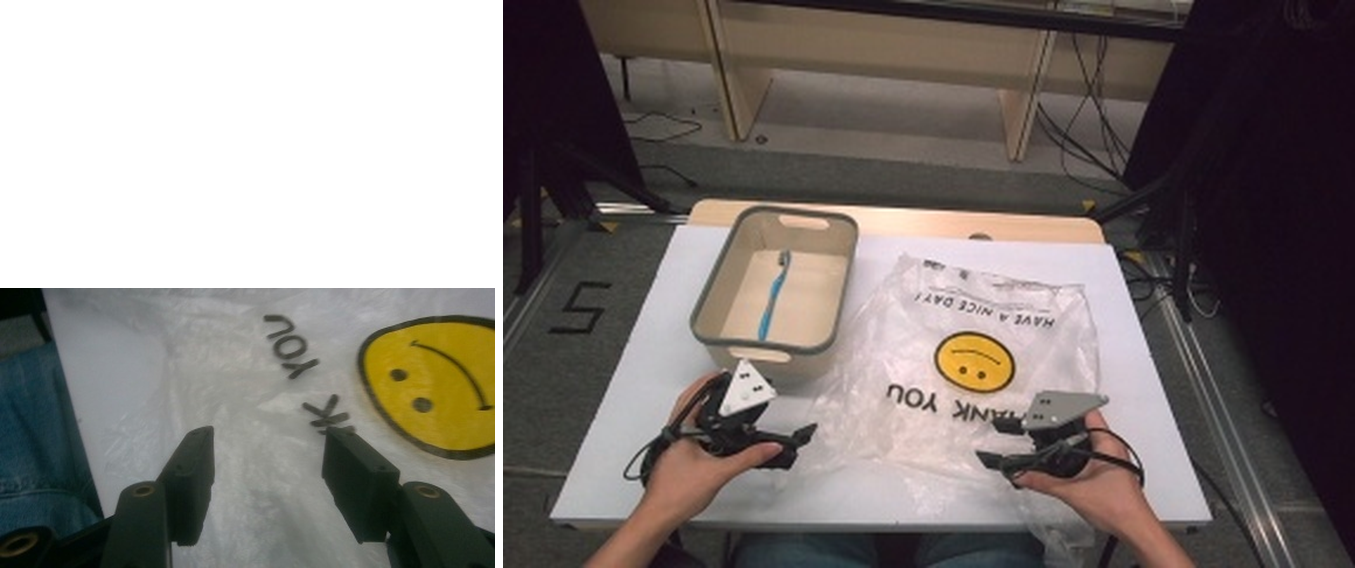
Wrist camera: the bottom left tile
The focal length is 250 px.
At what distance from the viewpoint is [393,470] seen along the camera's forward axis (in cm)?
6.9

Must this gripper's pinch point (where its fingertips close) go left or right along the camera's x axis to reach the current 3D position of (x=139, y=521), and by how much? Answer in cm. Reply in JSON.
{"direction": "left", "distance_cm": 3.3}

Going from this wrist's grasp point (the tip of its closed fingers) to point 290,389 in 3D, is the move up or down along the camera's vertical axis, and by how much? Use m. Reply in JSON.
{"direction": "up", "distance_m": 0.035}

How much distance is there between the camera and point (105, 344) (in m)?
0.220

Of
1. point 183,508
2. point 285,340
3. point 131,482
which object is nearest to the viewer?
point 183,508

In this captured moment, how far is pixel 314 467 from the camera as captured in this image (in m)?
0.156

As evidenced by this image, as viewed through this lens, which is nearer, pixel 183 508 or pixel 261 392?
pixel 183 508

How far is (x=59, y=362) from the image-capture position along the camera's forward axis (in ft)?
0.784

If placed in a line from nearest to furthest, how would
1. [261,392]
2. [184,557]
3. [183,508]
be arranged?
1. [183,508]
2. [184,557]
3. [261,392]

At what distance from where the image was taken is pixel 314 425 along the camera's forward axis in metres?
0.172

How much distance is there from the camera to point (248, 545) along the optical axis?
13.5 cm

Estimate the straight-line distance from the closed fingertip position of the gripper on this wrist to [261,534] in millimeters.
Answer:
58

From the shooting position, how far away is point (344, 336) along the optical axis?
0.715ft

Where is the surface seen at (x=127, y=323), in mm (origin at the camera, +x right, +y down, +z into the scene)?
(-111, -97, 235)

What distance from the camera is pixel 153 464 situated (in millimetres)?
161

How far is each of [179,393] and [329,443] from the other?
0.426 feet

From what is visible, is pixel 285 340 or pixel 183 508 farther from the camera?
pixel 285 340

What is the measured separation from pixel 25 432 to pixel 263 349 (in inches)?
8.50

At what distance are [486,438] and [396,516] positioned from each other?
148mm

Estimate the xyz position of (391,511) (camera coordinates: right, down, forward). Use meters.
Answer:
(0.040, 0.023, 0.070)

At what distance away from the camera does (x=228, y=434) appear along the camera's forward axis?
0.171 m

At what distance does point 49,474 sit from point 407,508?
0.832 feet

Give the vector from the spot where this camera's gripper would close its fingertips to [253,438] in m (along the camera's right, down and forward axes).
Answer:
(-0.005, 0.000, 0.056)

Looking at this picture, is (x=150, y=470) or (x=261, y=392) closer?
(x=150, y=470)

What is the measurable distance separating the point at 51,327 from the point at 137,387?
142 millimetres

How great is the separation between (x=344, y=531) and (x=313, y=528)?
0.052ft

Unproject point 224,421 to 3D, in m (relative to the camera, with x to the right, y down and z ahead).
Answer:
(-0.016, -0.005, 0.176)
